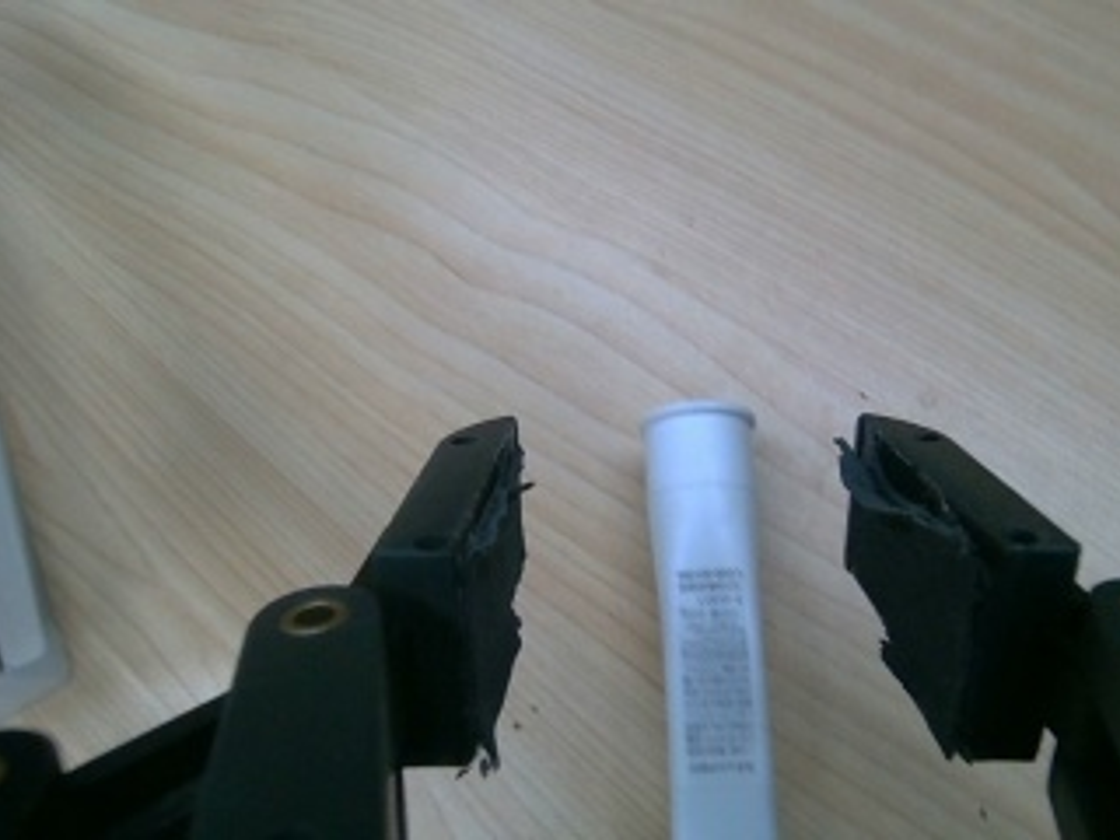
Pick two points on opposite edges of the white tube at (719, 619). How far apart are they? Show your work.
Real size ~ 1.9 cm
Edge pixels: (662, 623), (756, 618)
Apparent size = sqrt((756 - 662)**2 + (623 - 618)**2) = 94 px
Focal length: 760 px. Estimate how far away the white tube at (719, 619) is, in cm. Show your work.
Depth = focal length * real size / apparent size = 760 * 1.9 / 94 = 15.4 cm
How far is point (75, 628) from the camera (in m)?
0.177
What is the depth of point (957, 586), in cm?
7.5
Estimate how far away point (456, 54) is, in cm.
23.9
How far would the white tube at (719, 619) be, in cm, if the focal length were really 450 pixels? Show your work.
Depth = focal length * real size / apparent size = 450 * 1.9 / 94 = 9.1 cm
